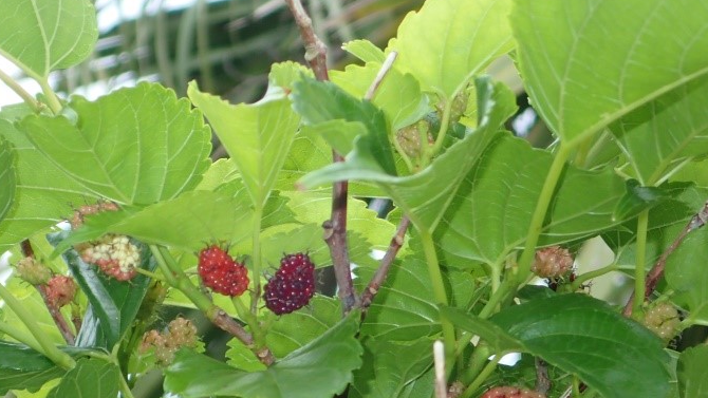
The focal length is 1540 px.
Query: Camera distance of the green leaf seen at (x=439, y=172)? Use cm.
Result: 44.3
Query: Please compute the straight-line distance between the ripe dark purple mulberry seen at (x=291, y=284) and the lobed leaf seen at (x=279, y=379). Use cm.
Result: 4.7
